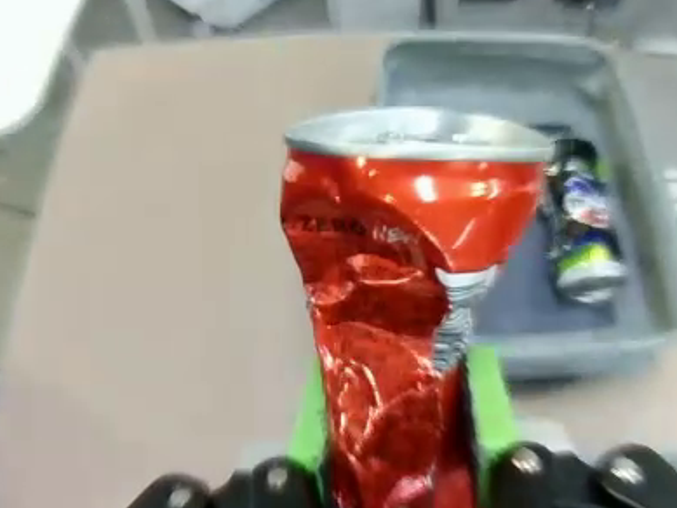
Next, the distance between the crushed red can at pixel x=399, y=340 and point x=89, y=496. A rough figure will do. Around 420 mm
Can you tell me which is farther away, point x=204, y=126 or the crushed red can at pixel x=399, y=340? Point x=204, y=126
Identify whichever of point x=89, y=496 and point x=221, y=233 lies farther from the camera. Point x=221, y=233
From this vantage point, how far off is point x=559, y=53? A rough figure will do. Around 535 mm
Give the depth of point x=606, y=9 relative to the camera. A rough figure will do. Around 1598 mm
Is point x=145, y=279 nearer to the camera than point x=439, y=310, or the other way round? Point x=439, y=310
